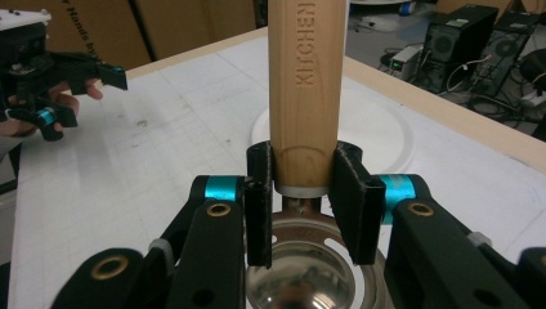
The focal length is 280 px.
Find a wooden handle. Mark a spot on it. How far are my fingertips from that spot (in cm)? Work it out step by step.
Where the fingertips would meet: pixel (294, 175), depth ≈ 11.2 cm
Wooden handle: pixel (308, 22), depth ≈ 8.8 cm
Forward = object depth - fingertip depth = 8.8 - 11.2 = -2.4 cm
Right of the fingertips ≈ 0.2 cm
Down from the fingertips ≈ -5.0 cm
Total distance = √(forward² + right² + down²) = √((-2.4)² + 0.2² + (-5.0)²) = 5.5 cm
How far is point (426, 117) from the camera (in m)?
0.387
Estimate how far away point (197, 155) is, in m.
0.367
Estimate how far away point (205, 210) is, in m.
0.068
